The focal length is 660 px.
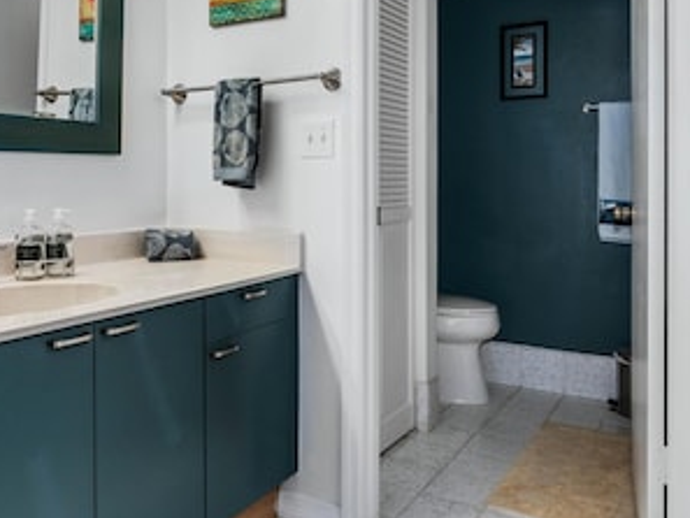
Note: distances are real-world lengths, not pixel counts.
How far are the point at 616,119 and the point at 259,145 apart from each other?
1.79 metres

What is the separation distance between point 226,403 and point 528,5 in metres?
2.70

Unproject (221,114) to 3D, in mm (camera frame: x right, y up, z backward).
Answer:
(-398, 464, -2041)

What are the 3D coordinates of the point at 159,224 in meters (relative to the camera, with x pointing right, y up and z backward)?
(-0.66, 0.13, -2.27)

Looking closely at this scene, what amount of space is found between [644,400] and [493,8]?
7.83 feet

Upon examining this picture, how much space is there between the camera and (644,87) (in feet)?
5.85

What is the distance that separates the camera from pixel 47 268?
1.76 meters

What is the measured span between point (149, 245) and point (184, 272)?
290 mm

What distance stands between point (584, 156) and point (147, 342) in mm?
2596

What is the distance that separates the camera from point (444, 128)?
3.72 metres

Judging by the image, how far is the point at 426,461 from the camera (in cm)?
269

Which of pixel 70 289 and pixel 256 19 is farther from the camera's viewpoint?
pixel 256 19

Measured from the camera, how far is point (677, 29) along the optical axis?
1.54 metres

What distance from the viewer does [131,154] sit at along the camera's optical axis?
83.8 inches

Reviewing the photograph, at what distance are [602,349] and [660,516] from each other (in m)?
1.81

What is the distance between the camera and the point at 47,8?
1.82 meters

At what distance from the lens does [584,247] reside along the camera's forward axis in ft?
11.3

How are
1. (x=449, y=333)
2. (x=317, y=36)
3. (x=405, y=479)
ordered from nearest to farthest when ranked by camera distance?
(x=317, y=36), (x=405, y=479), (x=449, y=333)

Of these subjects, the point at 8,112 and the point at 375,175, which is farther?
the point at 375,175

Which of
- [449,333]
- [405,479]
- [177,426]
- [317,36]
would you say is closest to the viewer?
[177,426]

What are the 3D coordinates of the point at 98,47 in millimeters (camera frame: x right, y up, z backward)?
(-781, 670, -1963)

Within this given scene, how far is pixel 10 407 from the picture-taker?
1.19 meters

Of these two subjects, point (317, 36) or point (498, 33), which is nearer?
point (317, 36)
